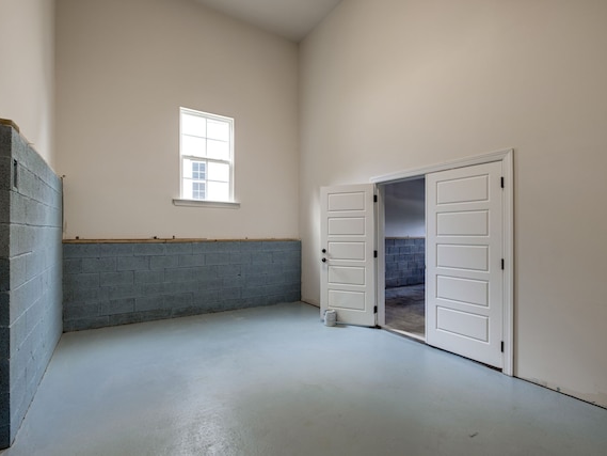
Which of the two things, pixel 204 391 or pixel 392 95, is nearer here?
pixel 204 391

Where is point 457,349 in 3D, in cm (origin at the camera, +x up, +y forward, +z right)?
(-131, 331, 165)

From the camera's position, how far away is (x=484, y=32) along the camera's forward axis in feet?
10.1

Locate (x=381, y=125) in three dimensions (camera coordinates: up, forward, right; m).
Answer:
(1.40, 4.21, 1.07)

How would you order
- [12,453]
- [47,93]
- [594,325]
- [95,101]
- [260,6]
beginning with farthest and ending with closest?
[260,6] > [95,101] > [47,93] > [594,325] > [12,453]

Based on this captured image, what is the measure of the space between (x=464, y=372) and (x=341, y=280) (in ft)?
6.38

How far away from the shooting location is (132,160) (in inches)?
176

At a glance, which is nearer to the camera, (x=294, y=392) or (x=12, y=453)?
(x=12, y=453)

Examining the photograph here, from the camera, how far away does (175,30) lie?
4.79 m

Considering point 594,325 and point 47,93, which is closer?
point 594,325

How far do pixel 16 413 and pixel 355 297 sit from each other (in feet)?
11.7

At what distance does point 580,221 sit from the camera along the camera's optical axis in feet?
8.11

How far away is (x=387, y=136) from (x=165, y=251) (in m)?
3.62

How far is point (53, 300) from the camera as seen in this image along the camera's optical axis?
11.0ft

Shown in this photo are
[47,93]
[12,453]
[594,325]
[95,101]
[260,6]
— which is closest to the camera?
[12,453]

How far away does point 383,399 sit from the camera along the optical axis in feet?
7.85

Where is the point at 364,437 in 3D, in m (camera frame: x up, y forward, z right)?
(-1.33, 1.95, 0.39)

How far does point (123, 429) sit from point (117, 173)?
11.4 ft

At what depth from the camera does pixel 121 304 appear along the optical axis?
4.29m

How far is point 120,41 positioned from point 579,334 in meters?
6.30

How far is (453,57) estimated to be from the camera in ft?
11.0

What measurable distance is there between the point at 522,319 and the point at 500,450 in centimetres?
133

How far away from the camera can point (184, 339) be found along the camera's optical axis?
3768 millimetres
